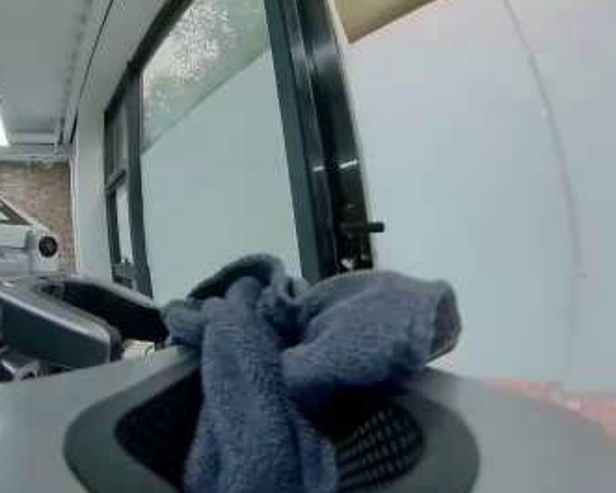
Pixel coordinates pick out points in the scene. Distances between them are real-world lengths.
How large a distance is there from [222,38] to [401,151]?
96.9 centimetres

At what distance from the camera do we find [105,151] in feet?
7.71

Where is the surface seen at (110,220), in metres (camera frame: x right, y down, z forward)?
(-1.927, -0.213, 2.350)

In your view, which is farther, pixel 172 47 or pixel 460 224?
pixel 172 47

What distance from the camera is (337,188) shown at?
692 millimetres

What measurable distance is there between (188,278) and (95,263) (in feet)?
5.53

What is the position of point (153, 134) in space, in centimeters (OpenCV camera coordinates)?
(-101.5, -72.5, 158.3)

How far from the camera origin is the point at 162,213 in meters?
1.56

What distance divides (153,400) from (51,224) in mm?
4324

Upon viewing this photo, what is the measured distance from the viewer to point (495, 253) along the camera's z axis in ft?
1.66

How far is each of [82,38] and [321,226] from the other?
7.339 ft

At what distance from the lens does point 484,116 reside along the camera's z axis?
1.539ft

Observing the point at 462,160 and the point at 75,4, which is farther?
the point at 75,4

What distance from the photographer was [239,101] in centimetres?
94.3

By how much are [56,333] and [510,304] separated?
65.1 cm

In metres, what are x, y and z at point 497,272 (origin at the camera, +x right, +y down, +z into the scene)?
(0.370, 0.058, 0.508)

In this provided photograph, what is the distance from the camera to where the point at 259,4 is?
0.80m

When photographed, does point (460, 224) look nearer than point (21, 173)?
Yes

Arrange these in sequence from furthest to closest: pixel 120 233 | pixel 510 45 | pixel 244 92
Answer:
pixel 120 233
pixel 244 92
pixel 510 45

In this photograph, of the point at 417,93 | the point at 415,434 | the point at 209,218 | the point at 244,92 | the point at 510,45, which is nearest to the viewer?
the point at 415,434

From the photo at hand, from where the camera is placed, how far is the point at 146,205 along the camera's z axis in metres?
1.78

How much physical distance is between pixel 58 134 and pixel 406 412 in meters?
4.41

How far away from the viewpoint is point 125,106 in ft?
5.64
